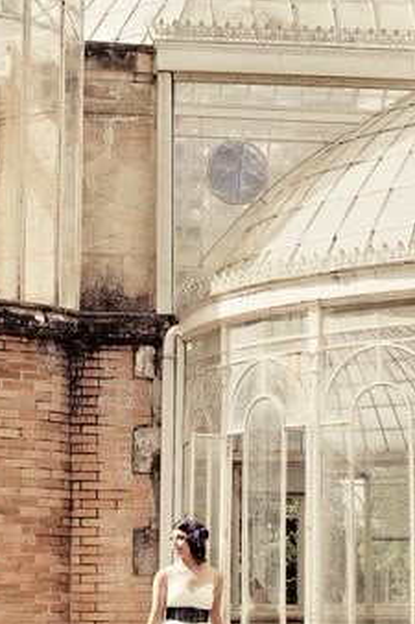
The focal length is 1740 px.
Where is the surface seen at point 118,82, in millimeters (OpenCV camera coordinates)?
(-812, -2106, 15930)

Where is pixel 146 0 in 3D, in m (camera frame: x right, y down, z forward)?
(-0.63, -3.23, 18.01)

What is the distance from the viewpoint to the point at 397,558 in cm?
1370

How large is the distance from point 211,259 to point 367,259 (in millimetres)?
2716

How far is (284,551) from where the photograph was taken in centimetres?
1406

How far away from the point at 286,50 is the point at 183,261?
222 cm

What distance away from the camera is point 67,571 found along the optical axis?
48.3ft

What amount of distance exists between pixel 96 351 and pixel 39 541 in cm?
181

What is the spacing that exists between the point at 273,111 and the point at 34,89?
2.45 meters

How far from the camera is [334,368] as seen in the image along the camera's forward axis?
13.7 metres

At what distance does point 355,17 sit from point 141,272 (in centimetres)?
367

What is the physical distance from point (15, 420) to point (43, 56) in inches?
128

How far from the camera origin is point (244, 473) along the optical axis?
566 inches

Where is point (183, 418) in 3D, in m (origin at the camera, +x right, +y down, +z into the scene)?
(-0.21, 0.92, 15.28)

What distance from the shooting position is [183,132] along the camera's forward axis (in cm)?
1599

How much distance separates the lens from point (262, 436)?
14362 millimetres

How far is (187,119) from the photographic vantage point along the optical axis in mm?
16017

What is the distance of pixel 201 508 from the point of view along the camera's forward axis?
15.1 meters
